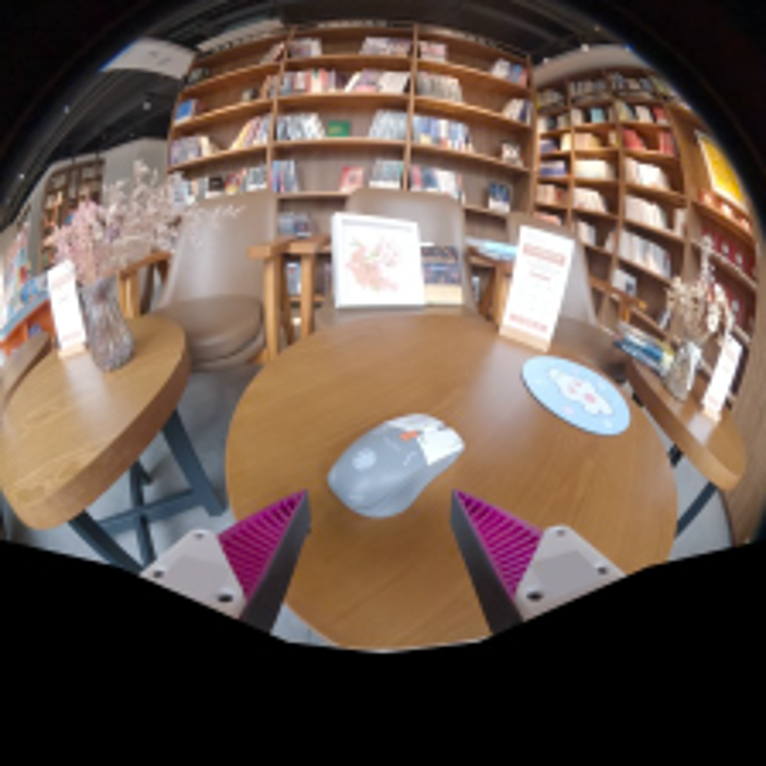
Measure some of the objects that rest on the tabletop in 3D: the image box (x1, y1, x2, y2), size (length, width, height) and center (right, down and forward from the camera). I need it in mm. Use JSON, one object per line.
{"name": "gray computer mouse", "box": [328, 414, 465, 516], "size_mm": [110, 59, 38], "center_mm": [13, 66, 242]}

